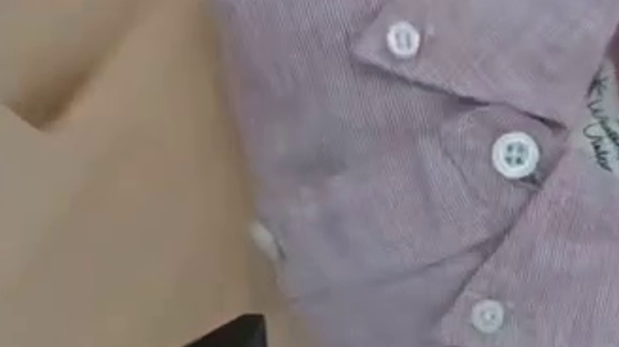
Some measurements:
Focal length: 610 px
Question: Given the spot at (338, 315) and the spot at (104, 165), return the one closer to the camera.
Answer: The spot at (338, 315)

Question: Between the spot at (468, 10) and the spot at (248, 321), which is nearer the lens?
Answer: The spot at (248, 321)

Question: quick q: the spot at (616, 229) farther from cam than the spot at (138, 104)?
Answer: Nope

